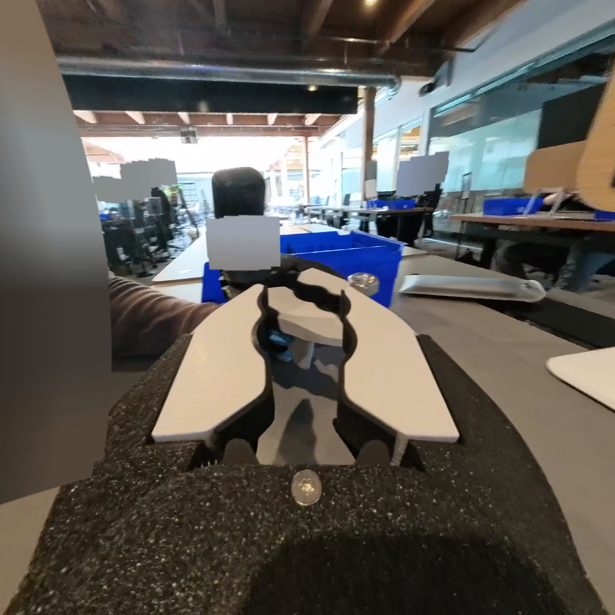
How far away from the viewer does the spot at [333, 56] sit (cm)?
416.9
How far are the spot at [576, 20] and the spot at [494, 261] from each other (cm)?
316.3
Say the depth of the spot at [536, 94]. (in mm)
3416
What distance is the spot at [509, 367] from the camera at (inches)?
10.5
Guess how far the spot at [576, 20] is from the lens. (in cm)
285.8
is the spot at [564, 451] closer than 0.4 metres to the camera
Yes
